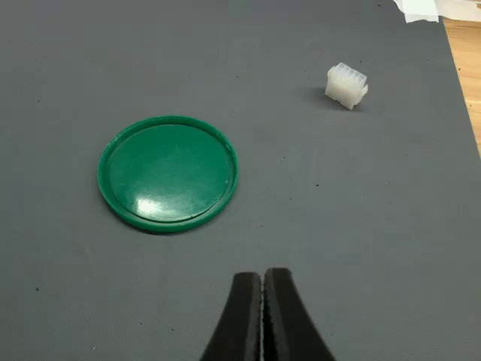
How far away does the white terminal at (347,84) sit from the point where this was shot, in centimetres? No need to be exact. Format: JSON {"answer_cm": 33}
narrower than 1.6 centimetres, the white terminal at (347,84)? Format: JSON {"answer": false}
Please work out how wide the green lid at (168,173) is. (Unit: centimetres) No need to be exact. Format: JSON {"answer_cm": 9}
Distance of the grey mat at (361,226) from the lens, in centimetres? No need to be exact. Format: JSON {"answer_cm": 28}
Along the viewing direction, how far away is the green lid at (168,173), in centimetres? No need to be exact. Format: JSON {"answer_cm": 29}
